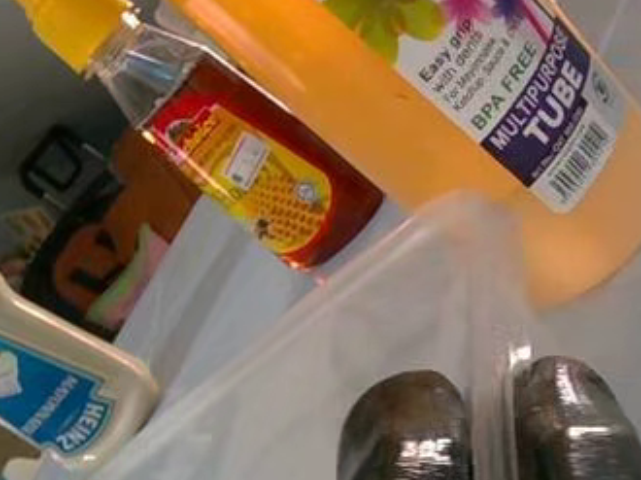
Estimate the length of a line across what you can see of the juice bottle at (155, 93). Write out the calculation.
Physical size ≈ 3.8 cm
Edges: (131, 122), (197, 45)
Apparent size = √((197 - 131)² + (122 - 45)²) = 101 px
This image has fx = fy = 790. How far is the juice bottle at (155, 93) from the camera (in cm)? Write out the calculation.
Distance from the camera = focal length · physical size / apparent size = 790 · 3.8 / 101 = 29.7 cm
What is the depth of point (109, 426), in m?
0.39
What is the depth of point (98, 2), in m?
0.27
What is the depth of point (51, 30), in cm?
27.0
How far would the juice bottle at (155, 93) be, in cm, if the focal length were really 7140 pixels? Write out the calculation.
Distance from the camera = focal length · physical size / apparent size = 7140 · 3.8 / 101 = 268.6 cm
